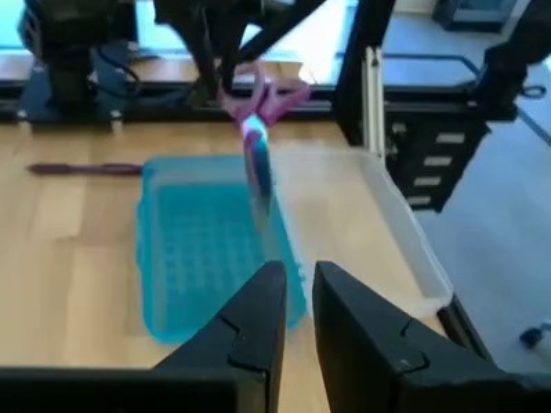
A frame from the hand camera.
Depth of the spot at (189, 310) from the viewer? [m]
0.387 meters
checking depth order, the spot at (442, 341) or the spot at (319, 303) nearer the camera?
the spot at (442, 341)
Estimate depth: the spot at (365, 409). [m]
0.070 meters
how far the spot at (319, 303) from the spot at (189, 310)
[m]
0.313 meters
